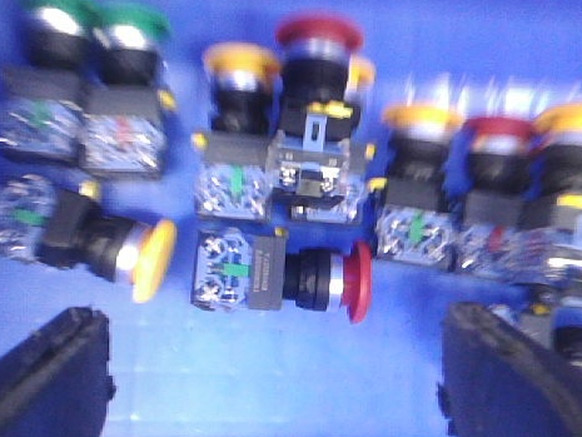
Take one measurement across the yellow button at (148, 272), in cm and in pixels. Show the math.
Real span: about 3.6 cm
Edges: (137, 303), (167, 220)
Span in pixels = sqrt((167 - 137)^2 + (303 - 220)^2) = 88 px
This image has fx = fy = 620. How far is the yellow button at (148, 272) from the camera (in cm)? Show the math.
Depth = focal length * real span / span in pixels = 620 * 3.6 / 88 = 25.4 cm
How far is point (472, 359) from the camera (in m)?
0.104
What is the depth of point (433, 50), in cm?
29.8
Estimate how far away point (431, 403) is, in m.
0.283
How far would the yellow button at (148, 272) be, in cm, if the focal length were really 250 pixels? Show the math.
Depth = focal length * real span / span in pixels = 250 * 3.6 / 88 = 10.2 cm
